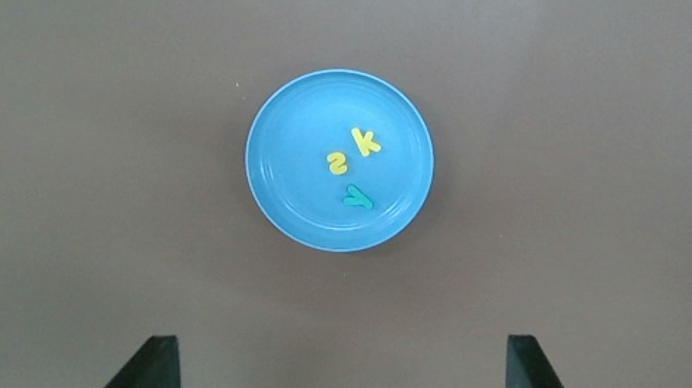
gripper to the blue plate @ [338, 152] move?? left right up down fwd back
3.5 cm to the left; 0.8 cm up; 44.0 cm forward.
